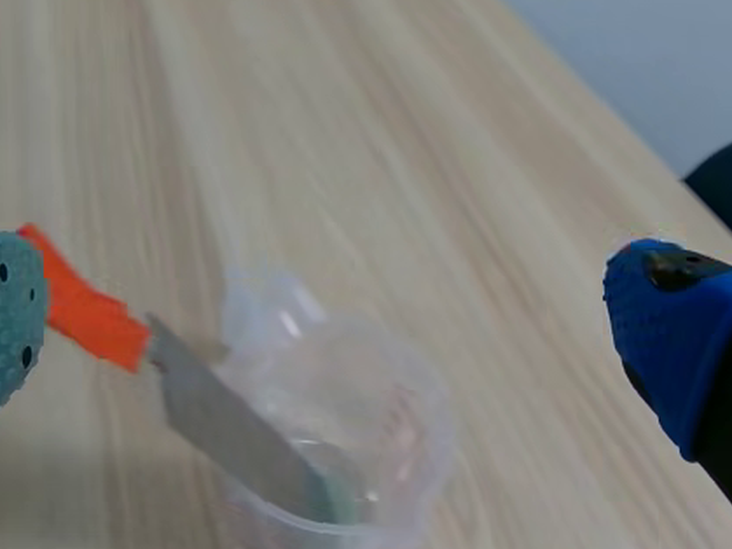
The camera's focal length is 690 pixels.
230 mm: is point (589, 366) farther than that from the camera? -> yes
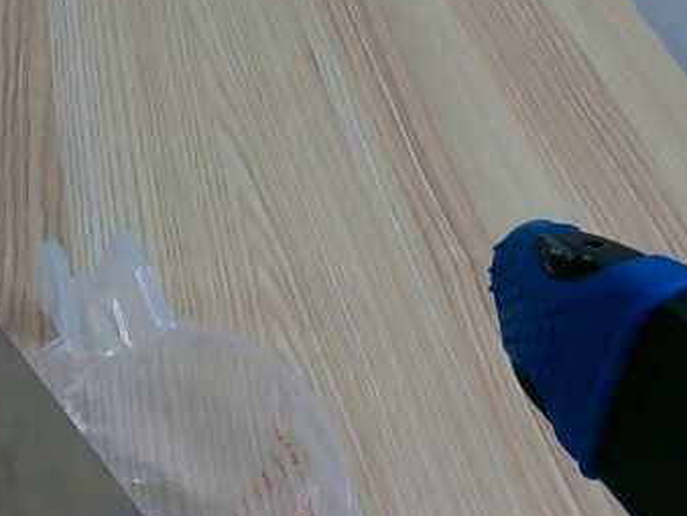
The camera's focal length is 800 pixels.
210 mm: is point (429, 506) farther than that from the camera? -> yes
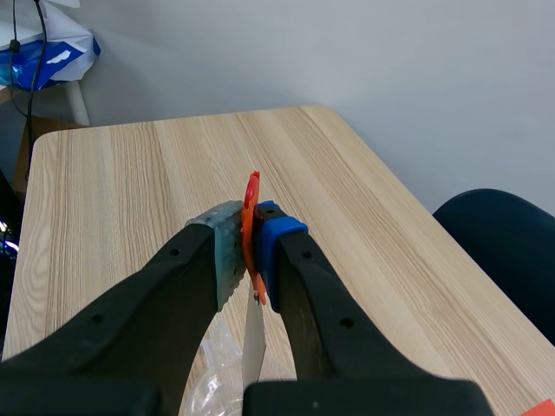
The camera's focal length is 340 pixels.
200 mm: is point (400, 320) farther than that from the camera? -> yes
